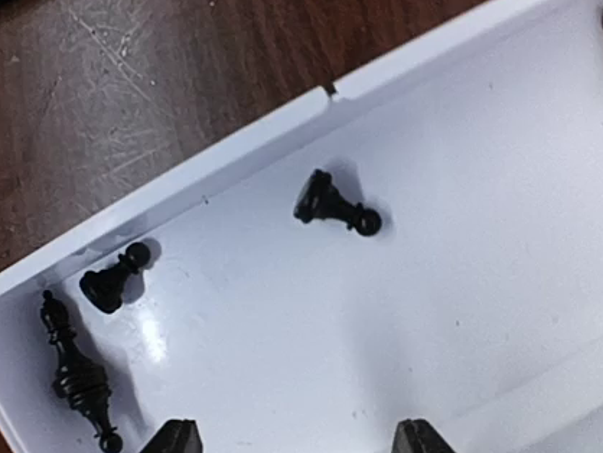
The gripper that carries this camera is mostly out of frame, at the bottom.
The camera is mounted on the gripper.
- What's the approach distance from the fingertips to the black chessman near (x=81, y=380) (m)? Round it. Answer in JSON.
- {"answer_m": 0.04}
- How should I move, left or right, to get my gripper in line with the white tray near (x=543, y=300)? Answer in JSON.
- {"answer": "right"}
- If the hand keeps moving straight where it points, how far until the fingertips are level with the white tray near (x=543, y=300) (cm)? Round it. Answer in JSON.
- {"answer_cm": 5}
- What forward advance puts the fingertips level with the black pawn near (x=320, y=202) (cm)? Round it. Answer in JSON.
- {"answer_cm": 6}
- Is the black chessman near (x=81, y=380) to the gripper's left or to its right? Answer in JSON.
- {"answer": "left"}
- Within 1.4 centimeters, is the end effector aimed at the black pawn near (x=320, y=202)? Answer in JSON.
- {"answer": false}
